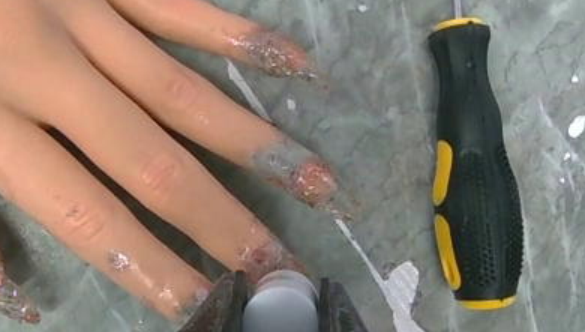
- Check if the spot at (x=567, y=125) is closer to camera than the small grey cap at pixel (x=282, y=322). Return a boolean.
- false
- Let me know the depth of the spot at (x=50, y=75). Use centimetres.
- 15.4 cm
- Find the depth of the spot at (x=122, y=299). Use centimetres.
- 18.2 cm
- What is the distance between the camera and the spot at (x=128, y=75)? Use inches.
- 6.5 in
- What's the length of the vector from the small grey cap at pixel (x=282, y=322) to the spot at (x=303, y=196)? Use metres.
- 0.057 m
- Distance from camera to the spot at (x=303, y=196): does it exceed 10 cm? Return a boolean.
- true
